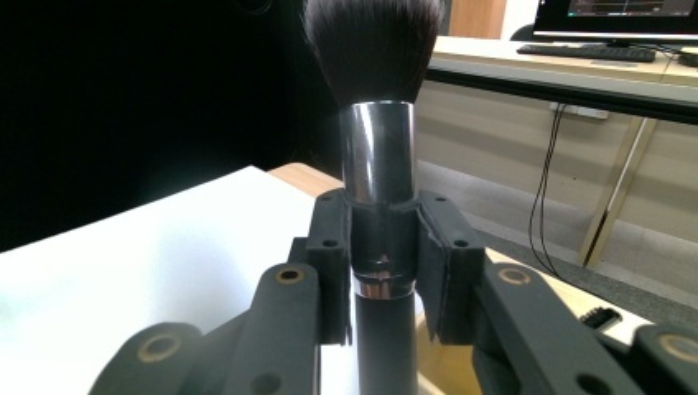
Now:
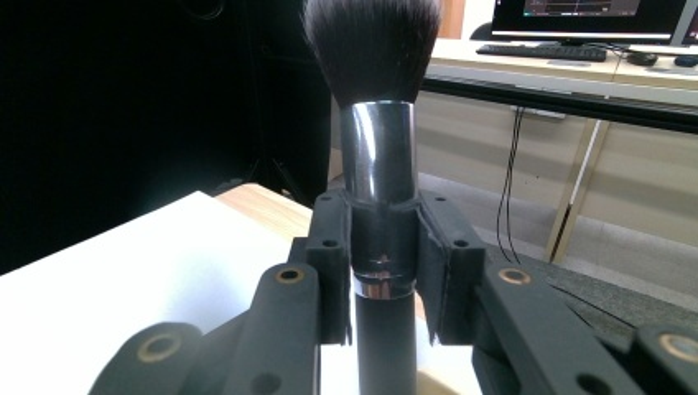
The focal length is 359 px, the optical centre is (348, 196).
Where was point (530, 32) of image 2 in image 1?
[575, 32]
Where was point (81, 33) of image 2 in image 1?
[146, 26]
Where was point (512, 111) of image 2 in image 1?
[551, 110]
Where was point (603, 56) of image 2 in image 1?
[651, 57]
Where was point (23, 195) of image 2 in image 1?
[89, 170]
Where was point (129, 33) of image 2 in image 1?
[187, 26]
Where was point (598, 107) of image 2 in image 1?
[638, 104]
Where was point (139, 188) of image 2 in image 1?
[186, 171]
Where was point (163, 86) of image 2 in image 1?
[214, 77]
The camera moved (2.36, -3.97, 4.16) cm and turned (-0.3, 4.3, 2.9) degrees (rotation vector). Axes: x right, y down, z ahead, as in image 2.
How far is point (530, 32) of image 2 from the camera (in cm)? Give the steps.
Same point in image 1: (575, 32)
Lens distortion: small
With the camera's turn undone = (575, 32) rotated by (0.3, -4.3, -2.9) degrees = (531, 26)
Shift in y = 26 - 32 = -6 px, too small to triangulate
Estimated depth ≈ 136.0 cm
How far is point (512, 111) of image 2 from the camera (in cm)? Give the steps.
Same point in image 1: (551, 110)
Lens distortion: small
With the camera's turn undone = (551, 110) rotated by (0.3, -4.3, -2.9) degrees = (513, 102)
Shift in y = 102 - 111 = -9 px, too small to triangulate
Estimated depth ≈ 125.3 cm
